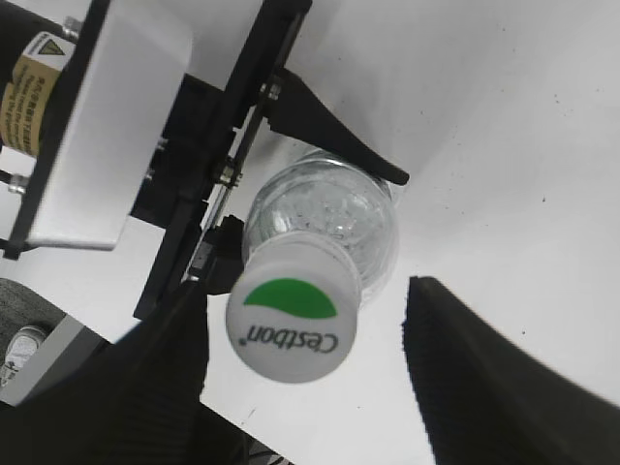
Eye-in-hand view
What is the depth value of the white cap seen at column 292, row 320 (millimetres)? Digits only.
107

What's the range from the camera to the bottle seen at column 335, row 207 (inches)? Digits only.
6.5

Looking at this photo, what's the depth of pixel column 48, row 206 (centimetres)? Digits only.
12.4

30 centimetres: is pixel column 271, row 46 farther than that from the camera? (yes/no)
no

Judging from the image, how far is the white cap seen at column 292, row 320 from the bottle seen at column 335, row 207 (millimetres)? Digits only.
65

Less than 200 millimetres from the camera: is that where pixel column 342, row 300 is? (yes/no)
yes

